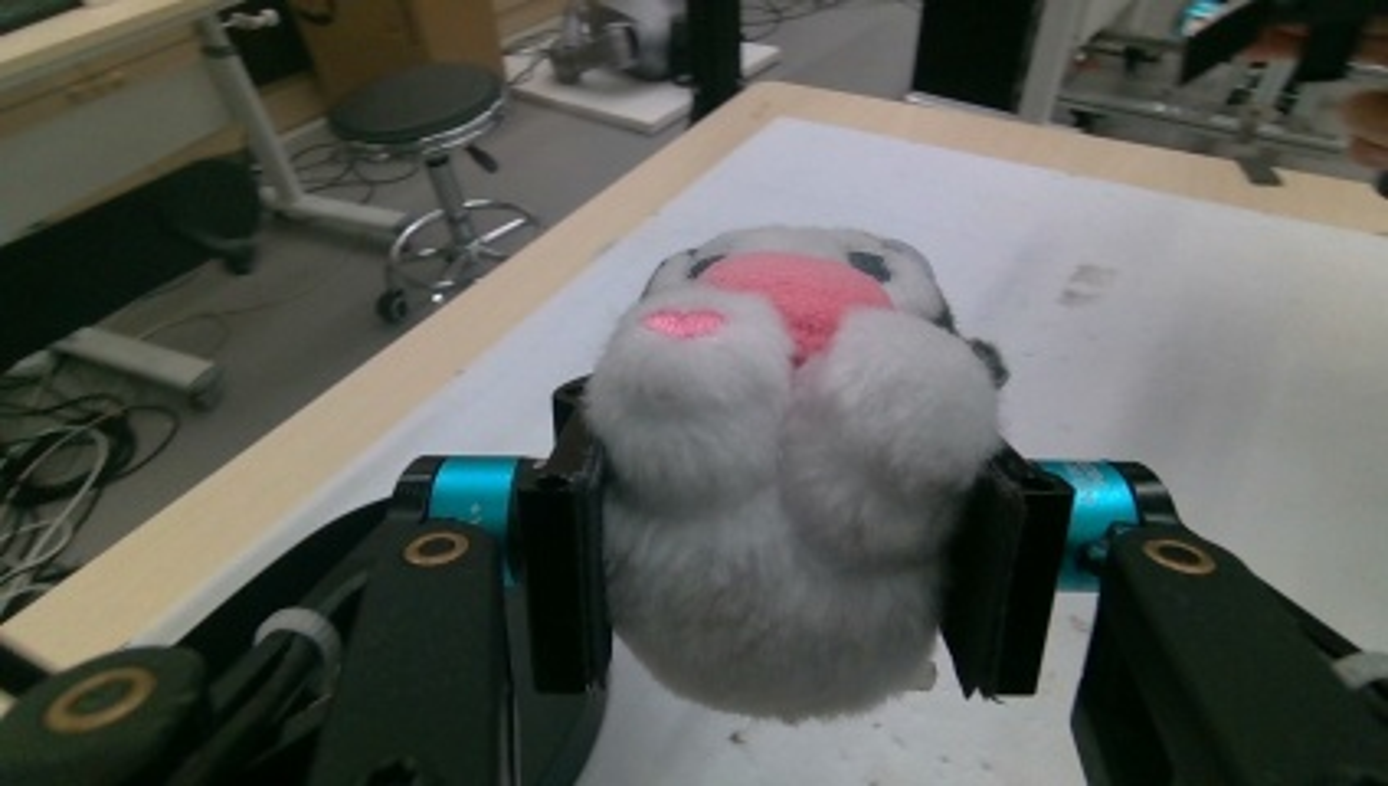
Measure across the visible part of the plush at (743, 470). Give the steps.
Real size ≈ 4.2 cm
Edges: (610, 464), (970, 481)
Size in the image = √((970 − 610)² + (481 − 464)²) = 360 px
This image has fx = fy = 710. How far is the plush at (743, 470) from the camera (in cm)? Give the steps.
Distance from the camera = focal length × real size ÷ size in the image = 710 × 4.2 ÷ 360 = 8.3 cm
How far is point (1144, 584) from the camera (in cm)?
6.5
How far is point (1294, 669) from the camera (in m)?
0.055
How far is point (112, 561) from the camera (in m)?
0.359
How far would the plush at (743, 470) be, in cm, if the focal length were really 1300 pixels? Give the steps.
Distance from the camera = focal length × real size ÷ size in the image = 1300 × 4.2 ÷ 360 = 15.2 cm
